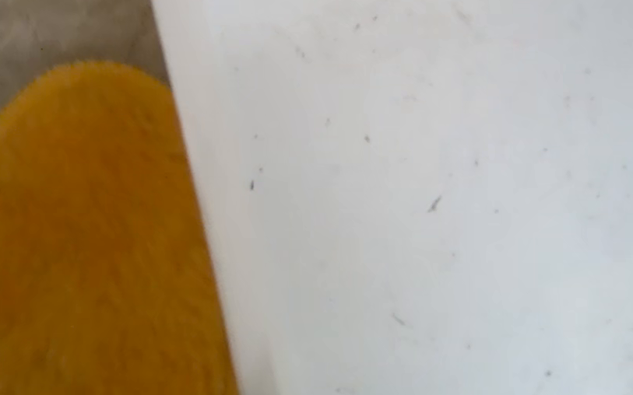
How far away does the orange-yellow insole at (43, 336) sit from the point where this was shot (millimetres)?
approx. 118mm
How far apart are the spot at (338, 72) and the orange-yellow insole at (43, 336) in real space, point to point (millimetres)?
approx. 89mm
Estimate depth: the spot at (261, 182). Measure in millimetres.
approx. 125mm
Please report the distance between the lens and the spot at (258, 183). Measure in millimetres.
approx. 125mm
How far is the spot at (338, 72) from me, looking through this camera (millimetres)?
approx. 126mm
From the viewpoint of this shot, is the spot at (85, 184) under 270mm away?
yes
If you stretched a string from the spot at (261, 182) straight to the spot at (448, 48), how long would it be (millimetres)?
approx. 55mm
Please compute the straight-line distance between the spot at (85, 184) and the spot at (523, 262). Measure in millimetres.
approx. 106mm
